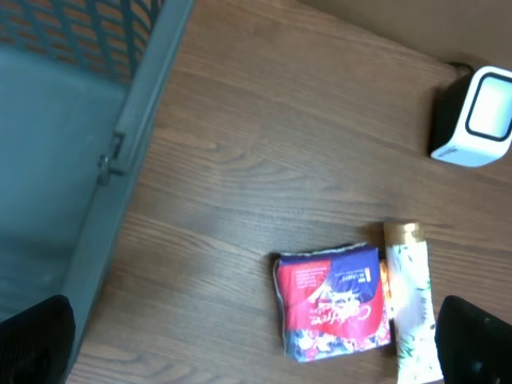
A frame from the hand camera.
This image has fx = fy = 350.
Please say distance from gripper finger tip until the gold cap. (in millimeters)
398 millimeters away.

